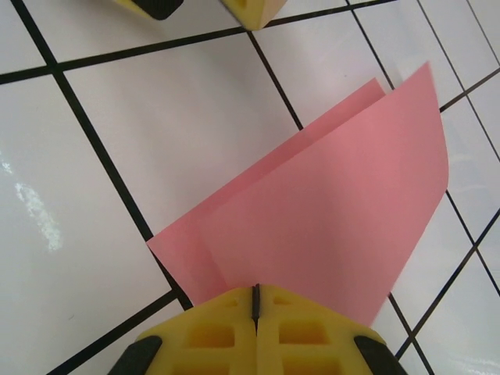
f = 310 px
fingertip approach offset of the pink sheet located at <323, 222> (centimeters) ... 7.1
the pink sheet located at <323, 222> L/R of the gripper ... right
